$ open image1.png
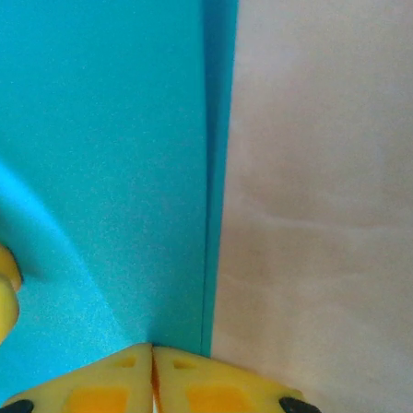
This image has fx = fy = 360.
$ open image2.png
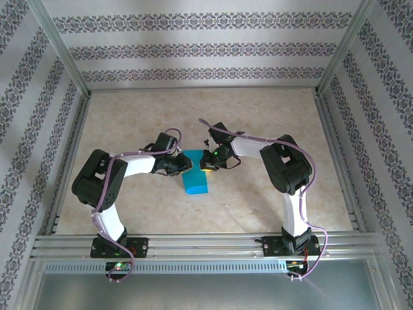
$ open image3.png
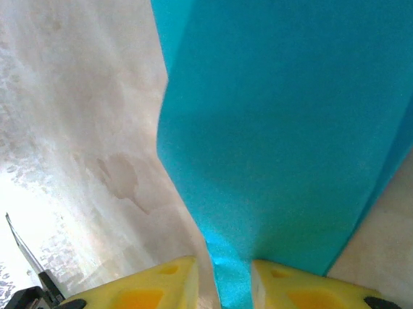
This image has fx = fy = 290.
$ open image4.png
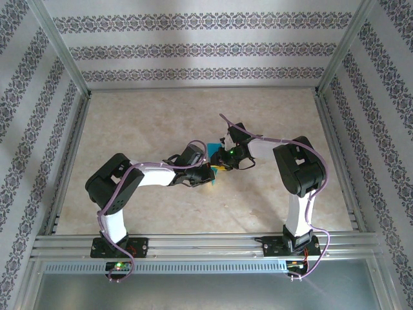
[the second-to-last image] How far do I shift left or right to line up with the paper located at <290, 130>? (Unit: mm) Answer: right by 13 millimeters
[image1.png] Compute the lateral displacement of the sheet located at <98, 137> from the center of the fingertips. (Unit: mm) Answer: left by 13 millimeters
